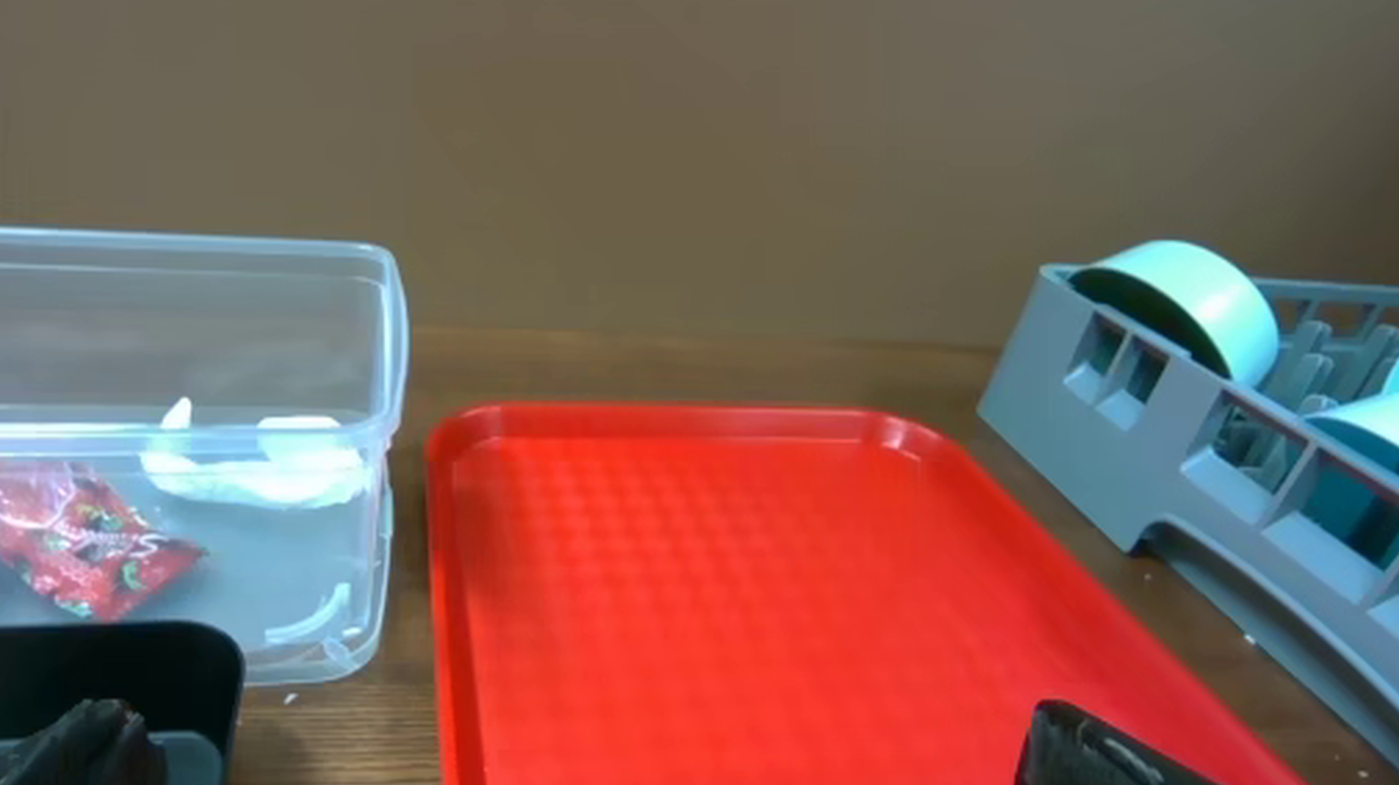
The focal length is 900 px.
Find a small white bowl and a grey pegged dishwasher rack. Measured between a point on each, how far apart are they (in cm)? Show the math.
Small white bowl: pixel (1162, 280), depth ≈ 46.7 cm
Grey pegged dishwasher rack: pixel (1187, 460), depth ≈ 43.0 cm
Gap in the image plane ≈ 9.4 cm
Depth gap = 46.7 − 43.0 = 3.7 cm
Total distance = √(gap in the image plane² + depth gap²) = √(9.4² + 3.7²) = 10.1 cm
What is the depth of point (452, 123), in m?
0.54
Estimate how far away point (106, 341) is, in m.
0.41
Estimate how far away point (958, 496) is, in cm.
48.5
